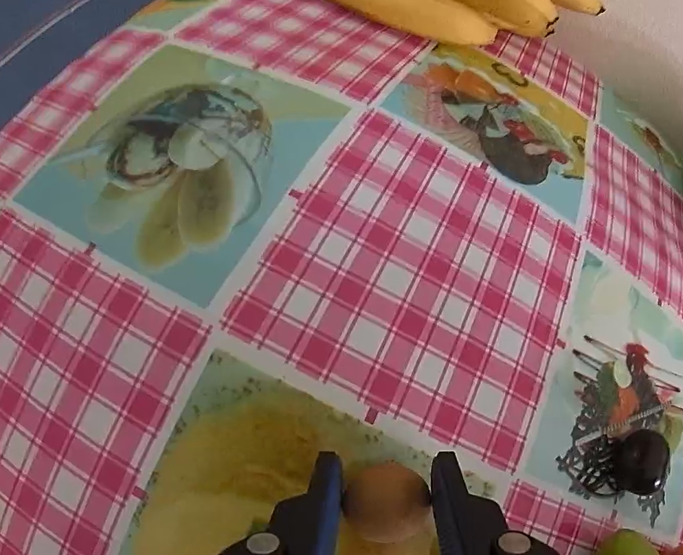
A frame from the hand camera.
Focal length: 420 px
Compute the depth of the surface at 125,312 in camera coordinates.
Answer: About 137 millimeters
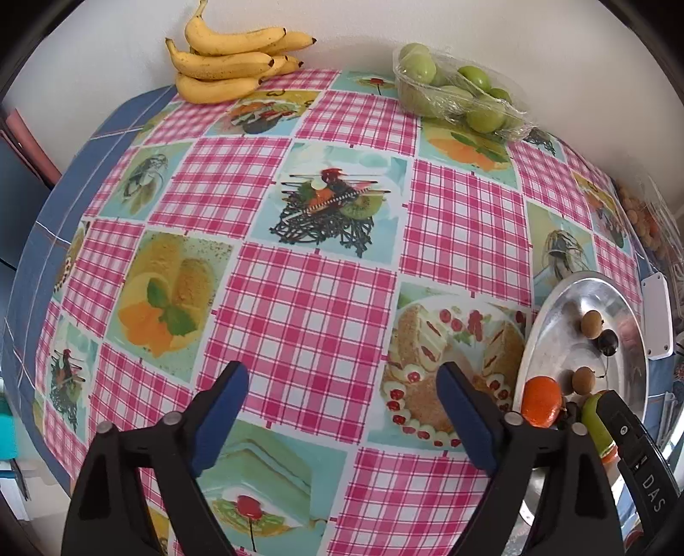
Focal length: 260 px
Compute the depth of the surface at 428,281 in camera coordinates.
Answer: About 187 millimeters
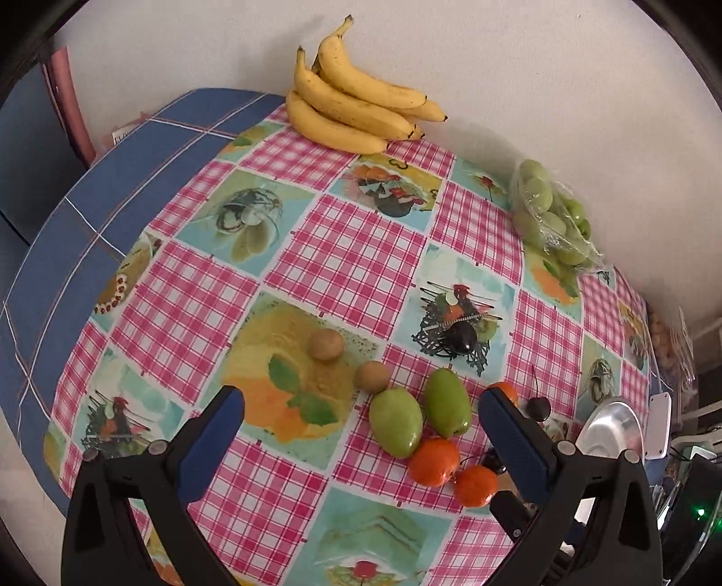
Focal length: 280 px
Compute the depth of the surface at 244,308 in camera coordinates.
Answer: About 227 millimeters
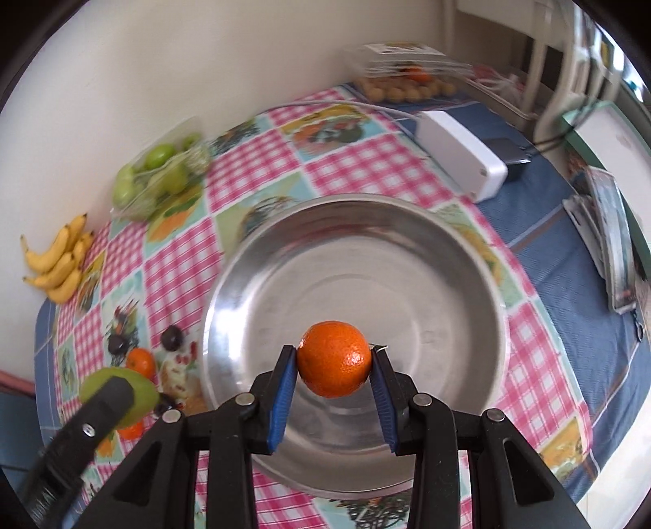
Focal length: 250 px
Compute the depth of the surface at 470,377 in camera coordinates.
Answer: About 155 millimeters
